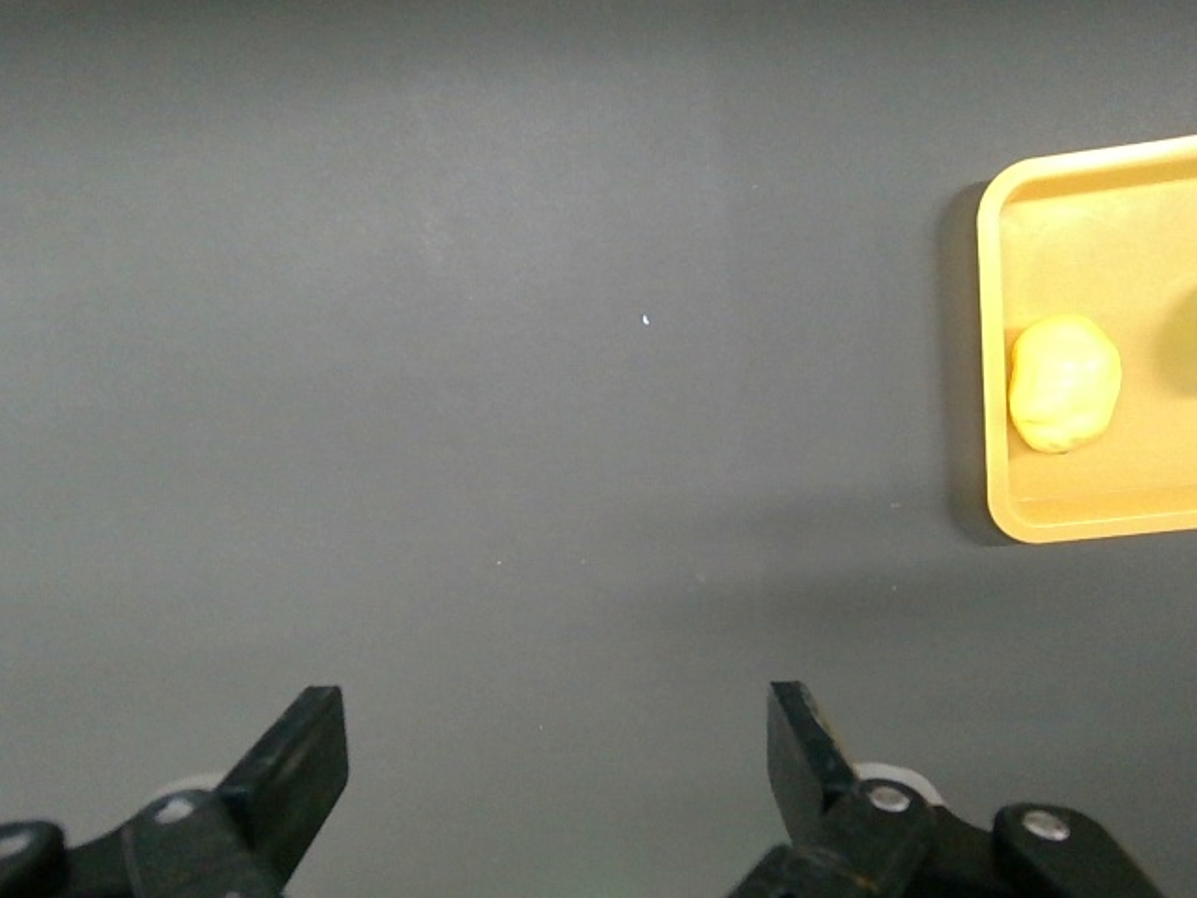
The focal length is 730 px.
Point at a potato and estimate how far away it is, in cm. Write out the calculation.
Pixel: (1065, 382)
Endpoints: (1065, 315), (1065, 451)
Span in pixels = 451 - 315 = 136 px
Actual span ~ 9.1 cm
Distance = focal length * actual span / span in pixels = 730 * 9.1 / 136 = 48.8 cm
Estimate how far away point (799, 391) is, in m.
0.533
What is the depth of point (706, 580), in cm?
56.2
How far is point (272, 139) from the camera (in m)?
0.529
